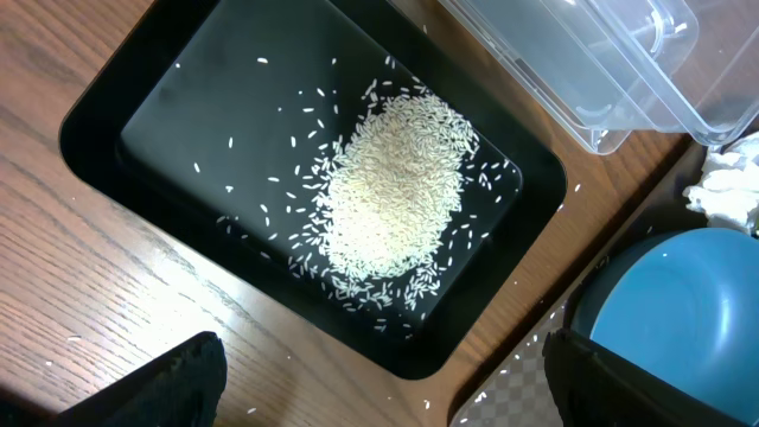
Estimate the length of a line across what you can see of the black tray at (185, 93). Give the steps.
Actual size ≈ 27.7 cm
Edges: (135, 29), (515, 266)
Size in pixels = √((515 − 135)² + (266 − 29)²) = 448 px
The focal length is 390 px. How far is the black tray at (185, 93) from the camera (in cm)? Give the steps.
Depth = focal length × actual size ÷ size in pixels = 390 × 27.7 ÷ 448 = 24.1 cm
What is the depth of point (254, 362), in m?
0.28
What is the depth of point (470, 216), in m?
0.30
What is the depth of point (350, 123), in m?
0.27
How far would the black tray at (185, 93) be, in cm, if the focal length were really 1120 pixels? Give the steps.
Depth = focal length × actual size ÷ size in pixels = 1120 × 27.7 ÷ 448 = 69.2 cm
